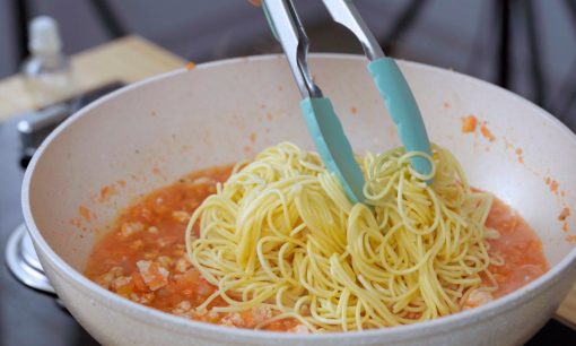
The bottle cap near column 44, row 35 is roughly 2.9cm across.
Of the two, the cooked spaghetti near column 343, row 242 and the bottle cap near column 44, row 35, the farther is the bottle cap.
In real life, the cooked spaghetti near column 343, row 242 is about 18.0cm long.
The clear glass bottle near column 46, row 63 is at a depth of 103.5cm.
The length of the clear glass bottle near column 46, row 63 is about 7.1cm.
